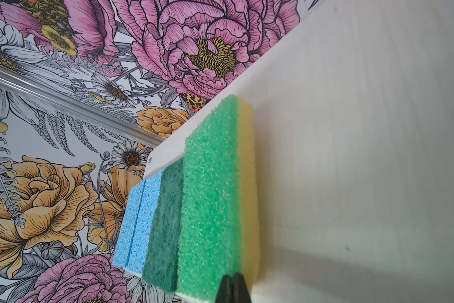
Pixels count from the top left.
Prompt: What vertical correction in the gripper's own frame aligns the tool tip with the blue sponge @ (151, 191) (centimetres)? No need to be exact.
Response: 5 cm down.

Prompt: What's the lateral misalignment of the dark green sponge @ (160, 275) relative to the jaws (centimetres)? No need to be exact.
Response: 7 cm left.

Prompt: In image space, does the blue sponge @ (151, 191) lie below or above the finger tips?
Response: Above.

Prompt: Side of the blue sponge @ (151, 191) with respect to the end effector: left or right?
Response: Left.

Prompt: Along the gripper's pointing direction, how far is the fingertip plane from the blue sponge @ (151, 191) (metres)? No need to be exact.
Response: About 0.16 m.

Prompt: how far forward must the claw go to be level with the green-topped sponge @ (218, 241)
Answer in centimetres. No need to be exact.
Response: About 2 cm.

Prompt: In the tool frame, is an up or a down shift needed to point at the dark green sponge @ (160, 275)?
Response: Down.

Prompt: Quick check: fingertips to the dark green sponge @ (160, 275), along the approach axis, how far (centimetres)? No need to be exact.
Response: About 5 cm.

